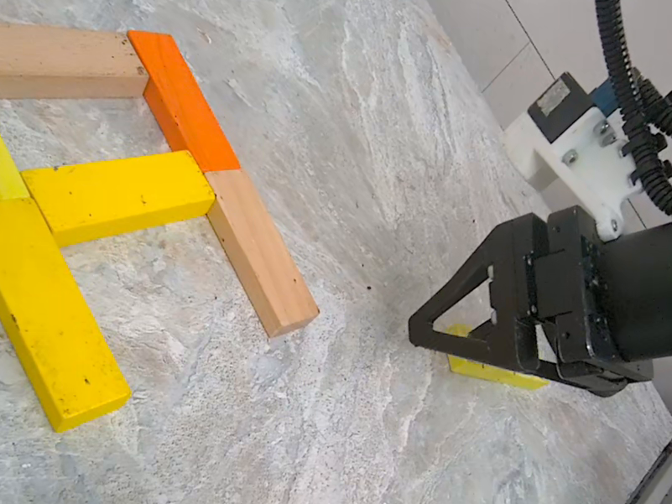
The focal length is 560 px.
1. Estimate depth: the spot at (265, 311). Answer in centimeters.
It's roughly 29.1 cm from the lens.
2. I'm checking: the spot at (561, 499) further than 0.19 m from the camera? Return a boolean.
True
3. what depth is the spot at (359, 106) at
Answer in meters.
Approximately 0.468 m.
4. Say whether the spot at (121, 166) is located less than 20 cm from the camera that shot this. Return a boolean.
False
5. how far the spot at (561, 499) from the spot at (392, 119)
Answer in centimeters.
roughly 30.4 cm
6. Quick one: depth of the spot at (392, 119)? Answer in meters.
About 0.490 m from the camera.
